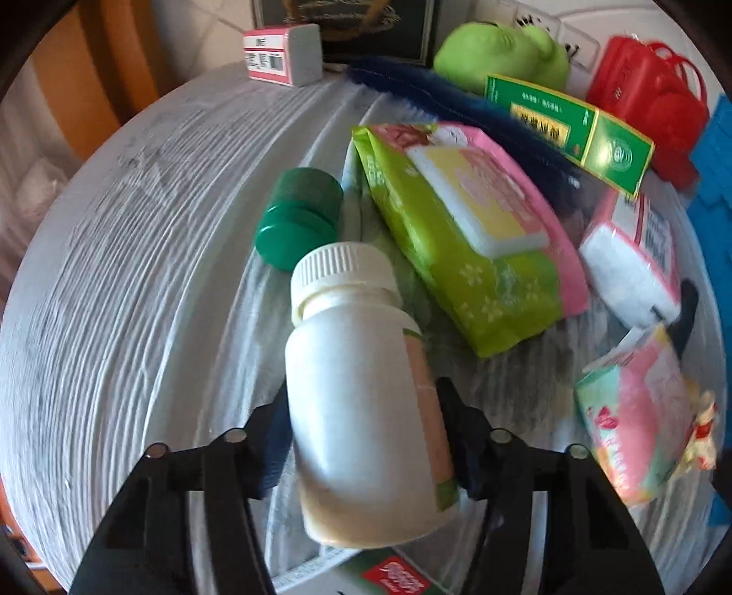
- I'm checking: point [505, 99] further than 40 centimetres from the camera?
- nope
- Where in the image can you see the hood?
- hood not found
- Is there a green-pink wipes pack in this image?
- yep
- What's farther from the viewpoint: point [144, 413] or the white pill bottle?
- point [144, 413]
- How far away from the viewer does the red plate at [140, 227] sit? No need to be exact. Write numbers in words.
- not in the image
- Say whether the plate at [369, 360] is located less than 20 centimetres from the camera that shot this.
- not in this picture
